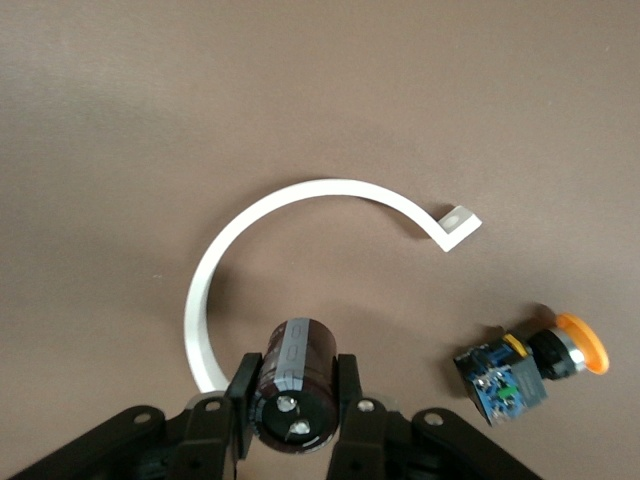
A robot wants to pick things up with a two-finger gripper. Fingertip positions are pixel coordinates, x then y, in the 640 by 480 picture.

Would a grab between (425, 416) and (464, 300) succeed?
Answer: No

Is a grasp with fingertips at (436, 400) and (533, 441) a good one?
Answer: No

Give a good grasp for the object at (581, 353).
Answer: [[456, 396], [571, 307]]

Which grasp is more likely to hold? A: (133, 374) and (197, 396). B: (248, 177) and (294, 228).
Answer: B

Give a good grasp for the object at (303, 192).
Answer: [[257, 175], [290, 226]]

